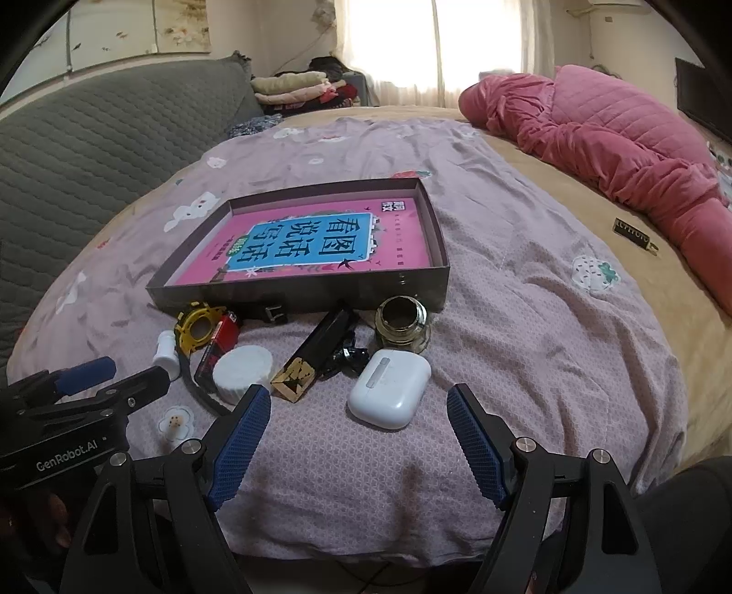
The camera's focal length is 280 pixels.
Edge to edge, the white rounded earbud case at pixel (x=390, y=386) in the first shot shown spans 1.7 inches.
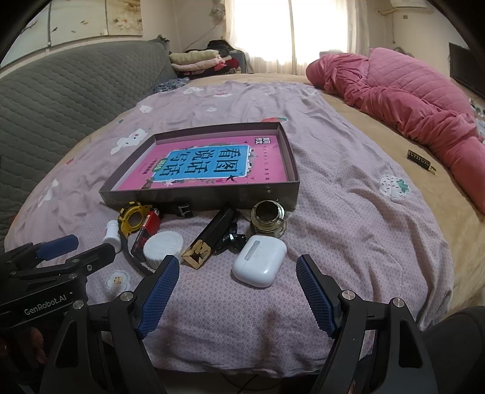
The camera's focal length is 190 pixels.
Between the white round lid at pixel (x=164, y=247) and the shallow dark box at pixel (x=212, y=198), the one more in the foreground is the white round lid.
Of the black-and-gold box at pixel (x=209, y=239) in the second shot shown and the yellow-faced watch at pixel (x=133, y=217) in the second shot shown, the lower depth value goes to the black-and-gold box.
